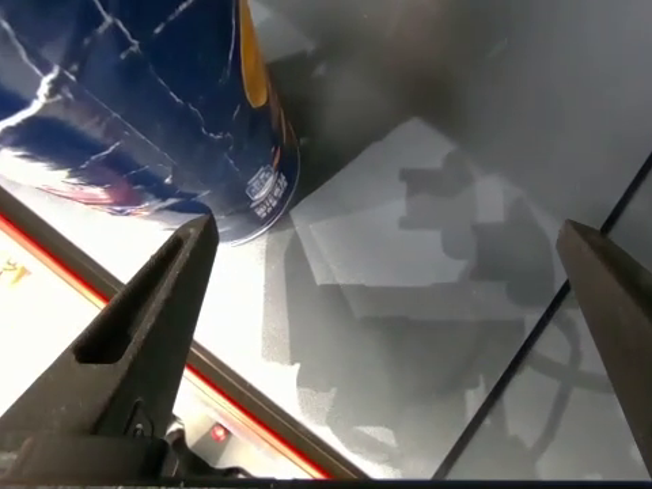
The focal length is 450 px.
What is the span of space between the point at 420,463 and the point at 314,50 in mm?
168

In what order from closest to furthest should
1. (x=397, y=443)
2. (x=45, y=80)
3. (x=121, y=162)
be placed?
1. (x=45, y=80)
2. (x=121, y=162)
3. (x=397, y=443)

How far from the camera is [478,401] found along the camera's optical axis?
15.8cm

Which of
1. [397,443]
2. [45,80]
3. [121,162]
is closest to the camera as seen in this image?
[45,80]

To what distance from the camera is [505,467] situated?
153 millimetres

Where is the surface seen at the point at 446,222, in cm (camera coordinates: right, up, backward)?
(4.7, 0.9, -16.9)

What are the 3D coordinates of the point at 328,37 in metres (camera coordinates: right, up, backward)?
(0.001, 0.088, -0.189)

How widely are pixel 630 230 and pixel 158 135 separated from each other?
17.0 cm

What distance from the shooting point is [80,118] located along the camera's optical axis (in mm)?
66

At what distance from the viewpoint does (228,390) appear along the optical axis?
17.0 cm

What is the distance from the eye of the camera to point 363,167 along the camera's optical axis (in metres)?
0.175

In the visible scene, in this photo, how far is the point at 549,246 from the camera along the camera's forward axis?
0.164 metres

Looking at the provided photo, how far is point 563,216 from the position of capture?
6.52 inches

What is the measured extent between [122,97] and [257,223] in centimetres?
9.8

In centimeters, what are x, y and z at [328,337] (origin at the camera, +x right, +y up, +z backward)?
(0.1, -3.5, -16.6)

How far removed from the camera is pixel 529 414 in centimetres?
15.5

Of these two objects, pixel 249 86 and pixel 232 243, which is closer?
pixel 249 86

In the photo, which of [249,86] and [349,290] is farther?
[349,290]

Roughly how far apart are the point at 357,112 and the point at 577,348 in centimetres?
12.4

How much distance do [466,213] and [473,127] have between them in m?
0.036

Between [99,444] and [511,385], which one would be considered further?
[511,385]

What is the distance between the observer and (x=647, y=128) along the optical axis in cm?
16.8

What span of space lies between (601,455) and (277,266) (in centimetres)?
13.6
